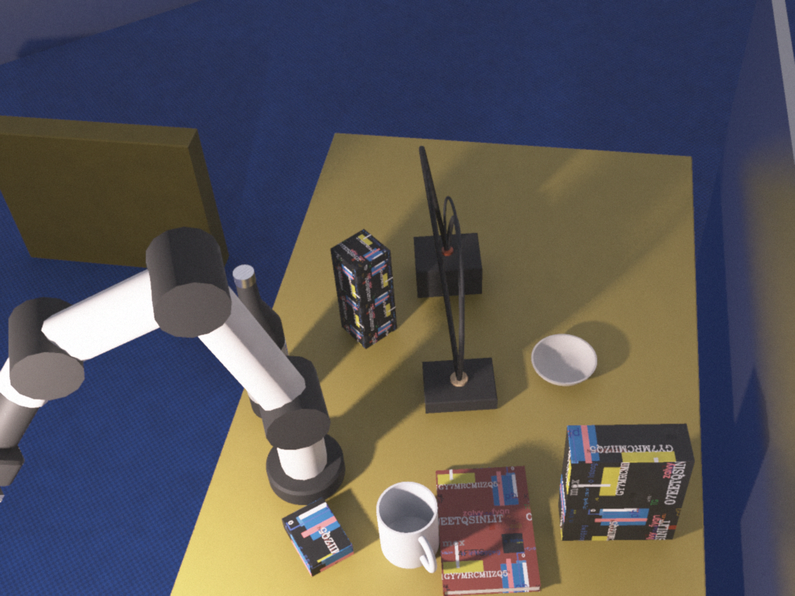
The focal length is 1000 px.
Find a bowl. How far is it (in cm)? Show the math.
Location: (564, 359)
Edges: (532, 359), (596, 359)
Size in pixels = 596 - 532 = 64 px
True size ≈ 10.4 cm
Distance = focal length × true size / size in pixels = 1000 × 10.4 / 64 = 162.5 cm
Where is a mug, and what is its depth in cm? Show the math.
Location: (408, 517)
Edges: (405, 482), (410, 568)
Size in pixels = √((410 - 405)² + (568 - 482)²) = 86 px
True size ≈ 12.0 cm
Distance = focal length × true size / size in pixels = 1000 × 12.0 / 86 = 139.5 cm
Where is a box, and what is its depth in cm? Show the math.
Location: (317, 536)
Edges: (302, 508), (334, 564)
Size in pixels = √((334 - 302)² + (564 - 508)²) = 64 px
True size ≈ 9.5 cm
Distance = focal length × true size / size in pixels = 1000 × 9.5 / 64 = 148.4 cm
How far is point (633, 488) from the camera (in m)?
1.319
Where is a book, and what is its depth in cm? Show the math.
Location: (486, 531)
Edges: (440, 533), (533, 528)
Size in pixels = √((533 - 440)² + (533 - 528)²) = 93 px
True size ≈ 13.3 cm
Distance = focal length × true size / size in pixels = 1000 × 13.3 / 93 = 143.0 cm
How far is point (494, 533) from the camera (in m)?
1.420
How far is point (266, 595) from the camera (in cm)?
139.1
